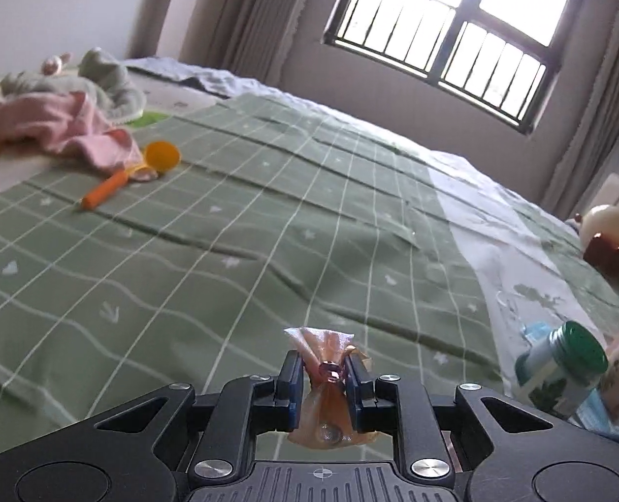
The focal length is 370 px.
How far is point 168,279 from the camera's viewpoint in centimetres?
25.0

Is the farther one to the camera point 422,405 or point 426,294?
point 426,294

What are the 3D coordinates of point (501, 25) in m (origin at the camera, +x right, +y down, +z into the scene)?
(1.129, -1.384, 1.694)

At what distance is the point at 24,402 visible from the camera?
0.134 metres

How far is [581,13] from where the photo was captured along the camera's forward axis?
4.729ft

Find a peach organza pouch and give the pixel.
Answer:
[328,394]

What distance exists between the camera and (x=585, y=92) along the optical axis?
64.17 inches

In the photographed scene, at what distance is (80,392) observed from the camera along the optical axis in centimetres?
15.5

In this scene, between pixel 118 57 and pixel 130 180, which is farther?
pixel 118 57

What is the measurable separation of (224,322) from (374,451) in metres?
0.126

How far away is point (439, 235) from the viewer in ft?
1.789

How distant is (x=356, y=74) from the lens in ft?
6.441

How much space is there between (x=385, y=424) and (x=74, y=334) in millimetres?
185

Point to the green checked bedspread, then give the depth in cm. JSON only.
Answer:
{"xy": [202, 263], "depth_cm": 27.8}

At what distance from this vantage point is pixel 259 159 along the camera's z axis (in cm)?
54.6

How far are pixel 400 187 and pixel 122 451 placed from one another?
0.687 m

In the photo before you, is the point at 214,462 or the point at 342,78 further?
the point at 342,78

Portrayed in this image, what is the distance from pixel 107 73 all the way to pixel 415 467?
28.74 inches

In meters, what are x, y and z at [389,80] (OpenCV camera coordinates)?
(0.457, -0.998, 1.953)
